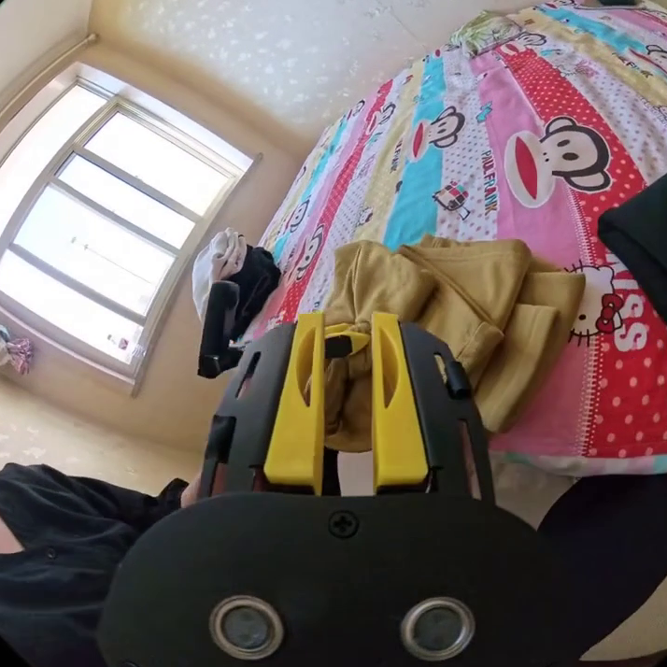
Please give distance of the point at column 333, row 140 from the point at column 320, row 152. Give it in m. 0.089
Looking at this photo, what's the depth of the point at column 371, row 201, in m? 0.532
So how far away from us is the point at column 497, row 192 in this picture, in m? 0.283
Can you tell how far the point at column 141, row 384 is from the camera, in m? 1.186
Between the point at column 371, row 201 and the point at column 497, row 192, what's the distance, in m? 0.304
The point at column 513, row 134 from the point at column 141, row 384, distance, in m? 1.717
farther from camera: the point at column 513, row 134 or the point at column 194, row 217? point at column 194, row 217
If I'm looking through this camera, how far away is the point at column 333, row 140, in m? 1.107
